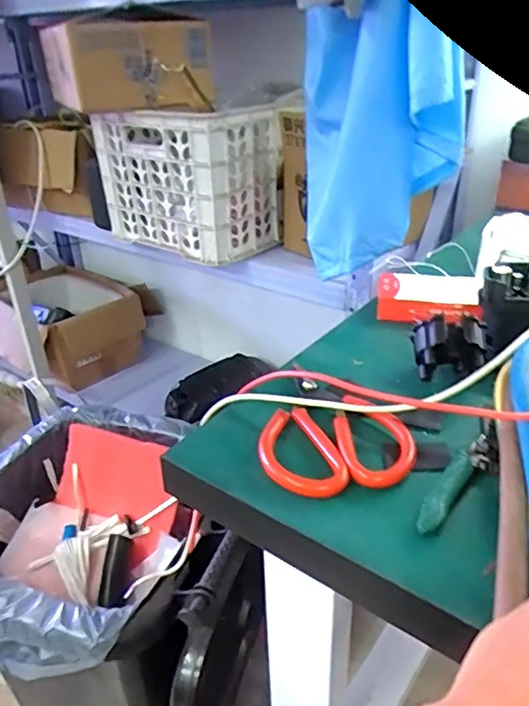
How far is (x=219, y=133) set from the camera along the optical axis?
3.173 ft

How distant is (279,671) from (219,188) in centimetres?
78.4

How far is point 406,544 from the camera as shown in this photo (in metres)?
0.354

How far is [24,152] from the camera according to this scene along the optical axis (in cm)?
137.9

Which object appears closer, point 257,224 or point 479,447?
point 479,447

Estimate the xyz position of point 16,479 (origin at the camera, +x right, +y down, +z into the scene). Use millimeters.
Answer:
(-424, 216, 954)

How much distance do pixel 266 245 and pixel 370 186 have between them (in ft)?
1.352

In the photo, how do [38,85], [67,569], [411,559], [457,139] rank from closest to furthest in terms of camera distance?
[411,559]
[457,139]
[67,569]
[38,85]

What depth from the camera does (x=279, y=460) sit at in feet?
1.380

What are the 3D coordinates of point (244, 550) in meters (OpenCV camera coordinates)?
(-0.026, 0.249, 0.705)

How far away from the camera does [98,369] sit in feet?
6.660

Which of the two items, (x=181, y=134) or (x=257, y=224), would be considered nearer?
(x=181, y=134)

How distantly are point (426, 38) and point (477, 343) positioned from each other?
36.7 centimetres

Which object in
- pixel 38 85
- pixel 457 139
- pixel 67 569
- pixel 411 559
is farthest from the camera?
pixel 38 85

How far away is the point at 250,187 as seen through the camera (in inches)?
42.61

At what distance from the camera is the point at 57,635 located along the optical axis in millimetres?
652

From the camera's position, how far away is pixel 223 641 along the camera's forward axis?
68.5cm

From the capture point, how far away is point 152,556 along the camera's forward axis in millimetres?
864

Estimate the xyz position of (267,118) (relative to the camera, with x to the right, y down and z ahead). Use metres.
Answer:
(0.006, -0.444, 1.054)

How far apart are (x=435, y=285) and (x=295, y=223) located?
0.553m

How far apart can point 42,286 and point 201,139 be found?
5.642ft

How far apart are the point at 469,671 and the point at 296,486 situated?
16.7 centimetres

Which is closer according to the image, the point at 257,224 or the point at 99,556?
the point at 99,556
